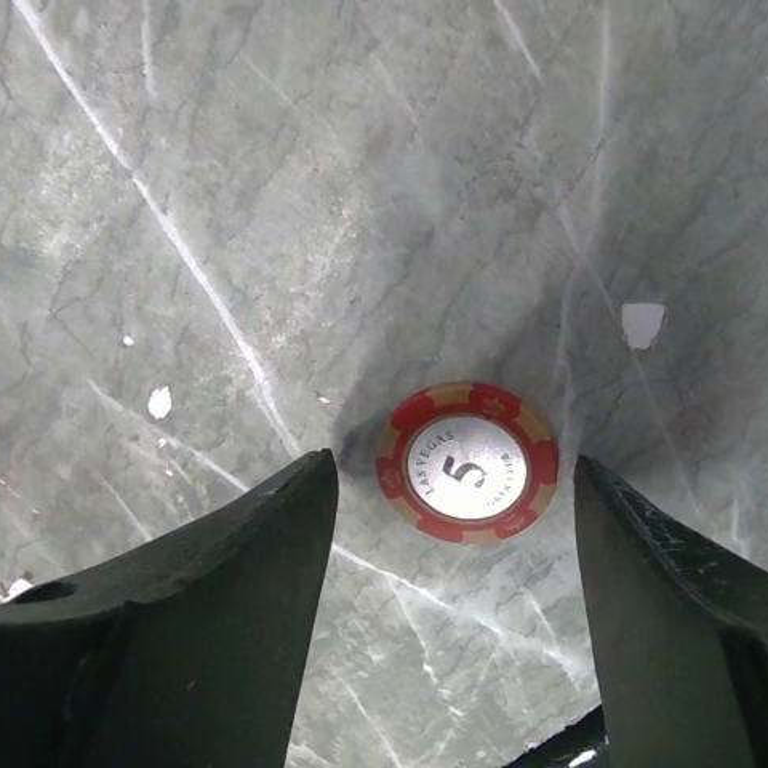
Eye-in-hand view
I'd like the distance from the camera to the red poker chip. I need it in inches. 5.8 inches
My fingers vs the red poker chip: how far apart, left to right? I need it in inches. 0.1 inches to the right
